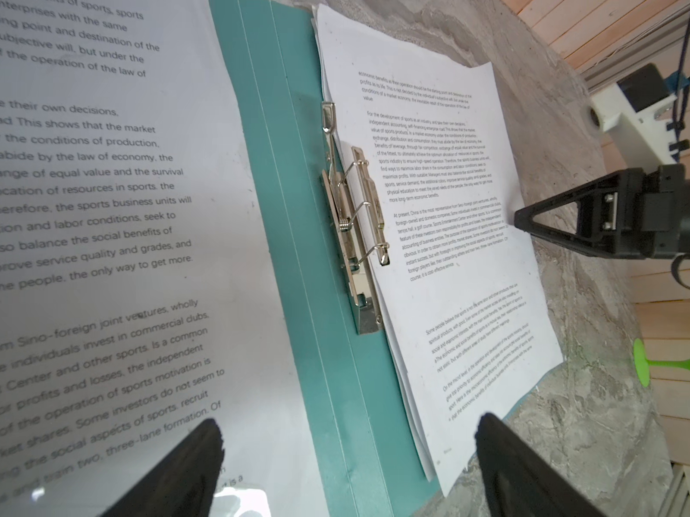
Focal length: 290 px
**A scan reads the image's pixels row by row starting from the top. Which does it reach first, the teal folder or the metal spine clip?**
the metal spine clip

**Sweeping a ruler's edge top-to-bottom across the picture, which object does it meet first, the teal folder or the metal spine clip?**
the metal spine clip

